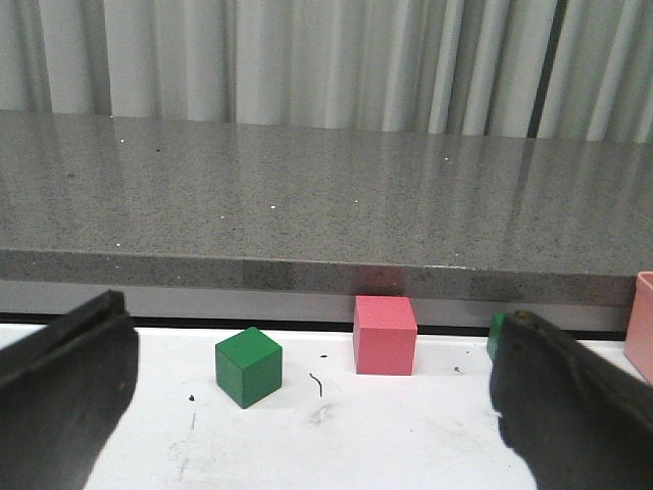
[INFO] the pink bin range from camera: 552mm
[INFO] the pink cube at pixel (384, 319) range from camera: 523mm
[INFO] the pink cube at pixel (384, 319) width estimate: 65mm
